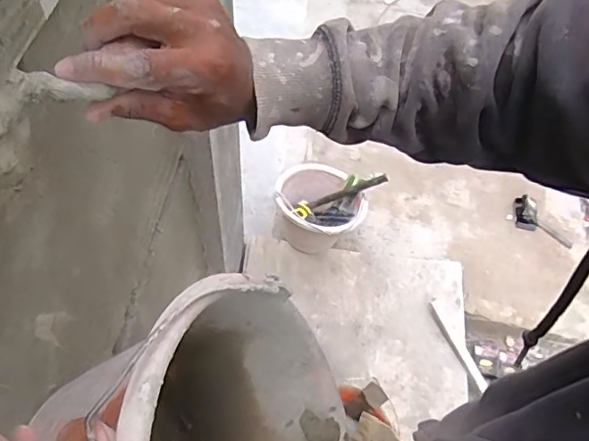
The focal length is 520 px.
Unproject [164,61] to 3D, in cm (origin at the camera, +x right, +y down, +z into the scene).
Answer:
(-7.4, -9.0, 28.9)

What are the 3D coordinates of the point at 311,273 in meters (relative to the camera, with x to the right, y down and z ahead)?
(0.045, 0.143, 1.389)

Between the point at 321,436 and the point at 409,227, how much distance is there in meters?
1.158

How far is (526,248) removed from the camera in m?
1.520

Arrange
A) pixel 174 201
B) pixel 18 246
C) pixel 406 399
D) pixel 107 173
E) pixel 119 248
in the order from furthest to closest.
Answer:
pixel 406 399, pixel 174 201, pixel 119 248, pixel 107 173, pixel 18 246

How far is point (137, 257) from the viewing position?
2.274 ft

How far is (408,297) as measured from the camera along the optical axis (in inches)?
54.59

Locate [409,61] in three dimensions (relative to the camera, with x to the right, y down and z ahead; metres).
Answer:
(0.079, -0.109, 0.356)

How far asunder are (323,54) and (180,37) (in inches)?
4.26

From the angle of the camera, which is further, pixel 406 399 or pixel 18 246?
pixel 406 399

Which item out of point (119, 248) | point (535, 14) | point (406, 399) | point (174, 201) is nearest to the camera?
point (535, 14)

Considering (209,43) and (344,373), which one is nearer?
(209,43)

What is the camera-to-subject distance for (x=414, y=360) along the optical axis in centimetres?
129.9

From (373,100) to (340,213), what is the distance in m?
0.987

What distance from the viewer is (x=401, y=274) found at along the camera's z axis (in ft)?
4.672

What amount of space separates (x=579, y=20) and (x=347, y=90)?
14.5 centimetres

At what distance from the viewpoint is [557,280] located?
1474mm

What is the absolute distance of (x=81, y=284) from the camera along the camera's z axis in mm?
515

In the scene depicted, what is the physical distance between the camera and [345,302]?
4.471 ft

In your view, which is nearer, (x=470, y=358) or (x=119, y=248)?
(x=119, y=248)

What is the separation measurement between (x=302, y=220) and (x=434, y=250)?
17.57 inches

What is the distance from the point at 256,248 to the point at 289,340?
974 millimetres

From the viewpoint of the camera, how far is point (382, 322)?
1.343 metres
